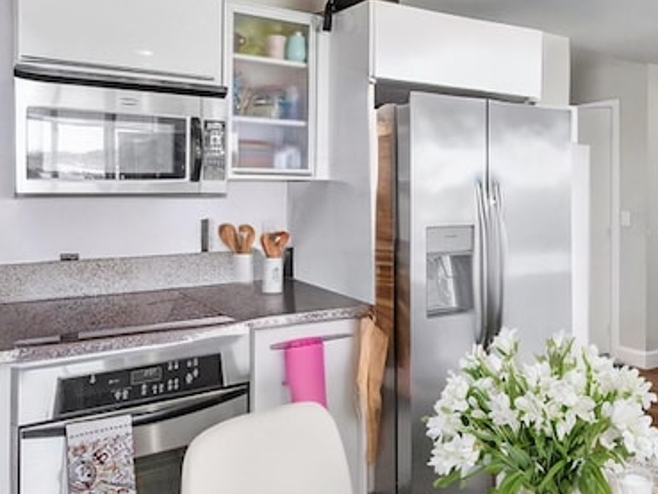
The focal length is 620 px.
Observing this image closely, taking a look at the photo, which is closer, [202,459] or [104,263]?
[202,459]

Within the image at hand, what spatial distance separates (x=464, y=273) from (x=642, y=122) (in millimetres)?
3200

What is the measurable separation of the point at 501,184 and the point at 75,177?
1713mm

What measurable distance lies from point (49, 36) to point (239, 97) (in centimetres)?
81

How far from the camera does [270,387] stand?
7.60 feet

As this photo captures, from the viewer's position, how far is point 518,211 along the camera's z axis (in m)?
2.72

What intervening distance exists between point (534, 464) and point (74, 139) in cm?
183

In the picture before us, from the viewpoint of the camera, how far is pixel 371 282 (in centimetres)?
257

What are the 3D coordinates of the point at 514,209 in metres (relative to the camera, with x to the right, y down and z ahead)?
(0.79, -0.17, 2.71)

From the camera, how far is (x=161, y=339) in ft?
6.61

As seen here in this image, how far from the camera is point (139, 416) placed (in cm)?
200

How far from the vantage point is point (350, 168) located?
2.64m

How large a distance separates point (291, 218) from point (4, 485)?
5.60 ft

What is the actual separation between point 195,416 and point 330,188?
1.16m

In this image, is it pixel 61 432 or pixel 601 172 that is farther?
pixel 601 172

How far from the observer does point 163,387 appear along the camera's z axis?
6.72 ft

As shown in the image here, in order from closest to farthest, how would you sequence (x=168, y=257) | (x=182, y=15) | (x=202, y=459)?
(x=202, y=459), (x=182, y=15), (x=168, y=257)

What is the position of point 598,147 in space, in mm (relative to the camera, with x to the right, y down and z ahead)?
(2211, -840, 5241)

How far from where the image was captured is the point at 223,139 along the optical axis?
7.99 feet

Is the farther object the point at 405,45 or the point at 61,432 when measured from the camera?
the point at 405,45

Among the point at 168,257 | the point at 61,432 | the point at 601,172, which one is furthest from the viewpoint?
the point at 601,172

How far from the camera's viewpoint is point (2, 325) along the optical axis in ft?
6.61

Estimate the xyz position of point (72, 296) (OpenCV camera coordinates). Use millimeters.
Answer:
(-1056, 203, 2485)
